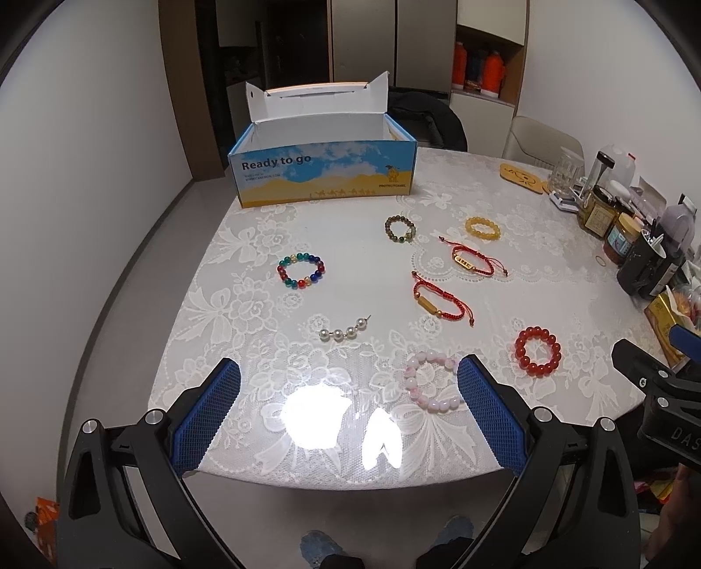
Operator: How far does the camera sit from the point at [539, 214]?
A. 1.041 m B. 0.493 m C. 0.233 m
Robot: B. 0.493 m
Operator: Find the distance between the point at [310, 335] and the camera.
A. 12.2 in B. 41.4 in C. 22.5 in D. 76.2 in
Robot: A. 12.2 in
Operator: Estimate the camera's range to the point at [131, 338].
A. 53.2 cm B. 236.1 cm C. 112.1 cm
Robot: C. 112.1 cm
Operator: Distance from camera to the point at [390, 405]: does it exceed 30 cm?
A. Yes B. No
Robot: B. No
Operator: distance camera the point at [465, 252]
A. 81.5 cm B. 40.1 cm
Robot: B. 40.1 cm
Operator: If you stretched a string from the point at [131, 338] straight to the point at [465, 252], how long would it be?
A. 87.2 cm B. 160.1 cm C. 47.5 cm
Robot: B. 160.1 cm
